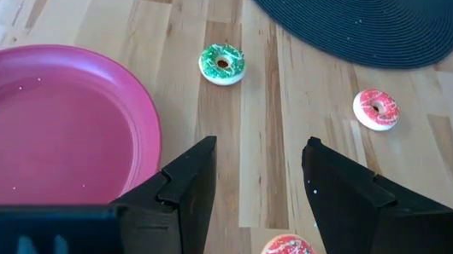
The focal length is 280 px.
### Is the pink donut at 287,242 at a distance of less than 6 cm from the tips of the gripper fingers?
no

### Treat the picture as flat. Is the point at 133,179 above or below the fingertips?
below

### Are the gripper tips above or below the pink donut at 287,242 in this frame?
above

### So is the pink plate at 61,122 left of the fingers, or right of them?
left

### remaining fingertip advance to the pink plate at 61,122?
12.5 cm

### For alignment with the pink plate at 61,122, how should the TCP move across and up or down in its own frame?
left: 16.7 cm, down: 4.2 cm

